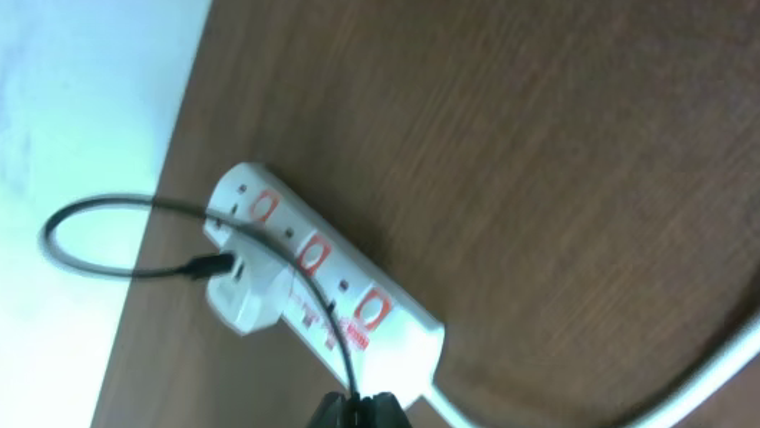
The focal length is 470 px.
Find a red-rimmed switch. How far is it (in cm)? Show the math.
Position in the image: (374, 306)
Edge pixels: (362, 323), (384, 295)
Apparent span = sqrt((384 - 362)^2 + (323 - 295)^2) = 36 px
Real span ≈ 2.2 cm
Depth = focal length * real span / apparent span = 470 * 2.2 / 36 = 28.7 cm
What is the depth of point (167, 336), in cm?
46.2
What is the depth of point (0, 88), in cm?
30.7
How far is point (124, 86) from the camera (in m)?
0.365
